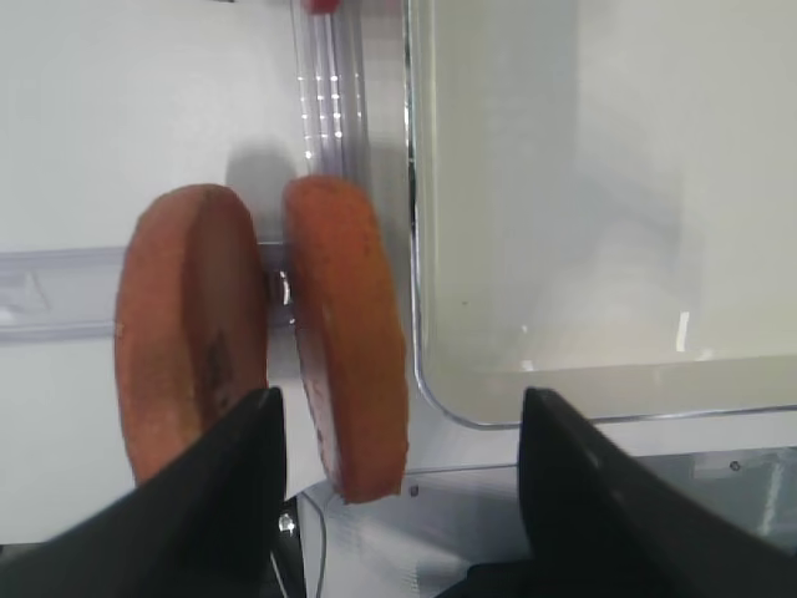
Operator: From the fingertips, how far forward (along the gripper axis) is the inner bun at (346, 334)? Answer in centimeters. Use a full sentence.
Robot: The remaining forward travel before the fingers are even with the inner bun at (346, 334) is 1.8 cm.
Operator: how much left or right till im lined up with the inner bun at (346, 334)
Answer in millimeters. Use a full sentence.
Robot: Relative to the jaws, the side-to-side position of the inner bun at (346, 334) is 13 mm left.
